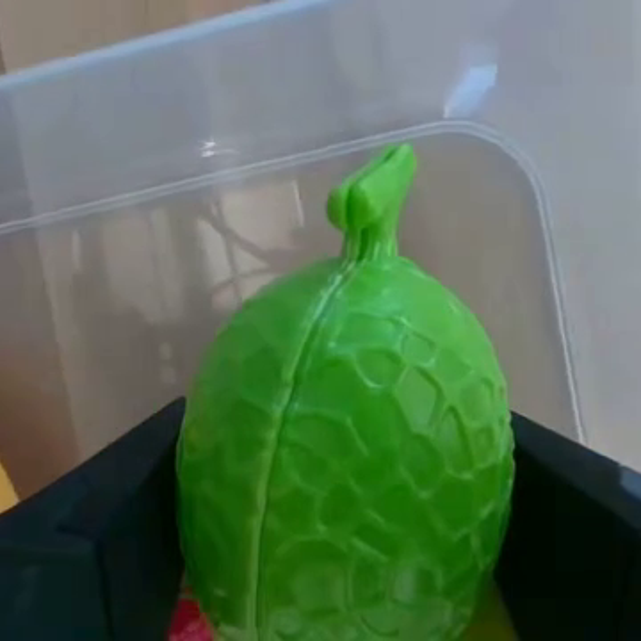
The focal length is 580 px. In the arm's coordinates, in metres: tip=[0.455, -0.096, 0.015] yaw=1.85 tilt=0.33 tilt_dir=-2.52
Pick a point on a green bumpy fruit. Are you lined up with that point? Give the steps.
Green bumpy fruit: pixel (346, 472)
Spot straight below the gripper: (331, 421)
Offset right in the picture ≈ 0.003 m
Offset up in the picture ≈ 0.003 m
Picture right, in the arm's axes = (cos(yaw), sin(yaw)) = (cos(1.85), sin(1.85)) = (-0.276, 0.961)
Picture up, in the arm's axes = (-sin(yaw), cos(yaw)) = (-0.961, -0.276)
Move = offset right · picture right + offset up · picture up = 0.003 · (-0.276, 0.961) + 0.003 · (-0.961, -0.276) = (-0.004, 0.002) m
New position = tip + move = (0.455, -0.096) + (-0.004, 0.002) = (0.451, -0.094) m
Distance to move = √((-0.004)² + 0.002²) = 0.004 m
Lined up (within 0.02 m)? 0.004 < 0.02, so yes
